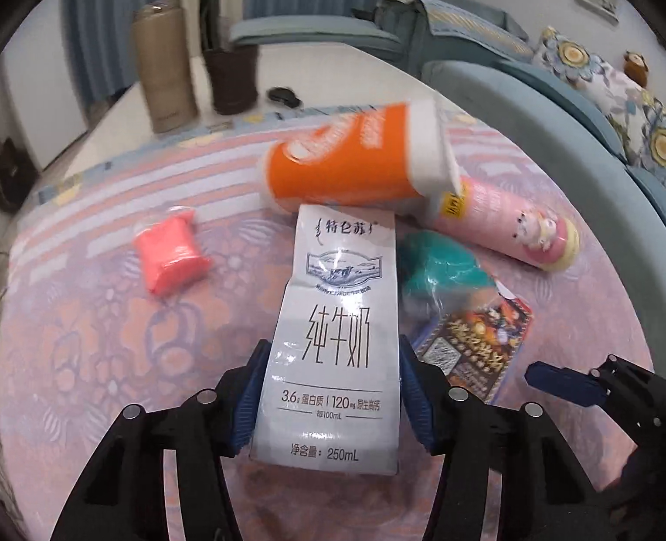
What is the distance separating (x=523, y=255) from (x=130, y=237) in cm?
30.3

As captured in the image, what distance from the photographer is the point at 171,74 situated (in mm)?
205

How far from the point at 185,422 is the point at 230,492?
0.075m

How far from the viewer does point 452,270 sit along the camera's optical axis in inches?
5.00

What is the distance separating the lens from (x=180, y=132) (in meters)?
0.262

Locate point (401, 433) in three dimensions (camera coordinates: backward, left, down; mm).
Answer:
(-117, -36, 84)

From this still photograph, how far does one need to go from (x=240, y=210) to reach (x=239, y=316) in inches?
3.36

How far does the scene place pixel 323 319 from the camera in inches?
4.42

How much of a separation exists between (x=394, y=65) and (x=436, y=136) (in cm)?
117.2

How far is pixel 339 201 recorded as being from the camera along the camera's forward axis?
14.0 centimetres

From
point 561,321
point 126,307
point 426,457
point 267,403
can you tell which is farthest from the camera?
point 561,321

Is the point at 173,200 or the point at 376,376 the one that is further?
the point at 173,200

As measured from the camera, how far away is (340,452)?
7.7cm

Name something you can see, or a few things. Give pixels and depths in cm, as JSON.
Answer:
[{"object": "milk carton", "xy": [334, 351], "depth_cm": 10.3}]

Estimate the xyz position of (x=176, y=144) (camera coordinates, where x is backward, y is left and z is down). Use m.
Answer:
(-0.244, 0.178, -0.144)

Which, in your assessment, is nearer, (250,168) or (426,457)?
(426,457)

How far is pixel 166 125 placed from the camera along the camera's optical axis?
253mm

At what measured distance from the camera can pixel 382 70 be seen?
18.66 inches
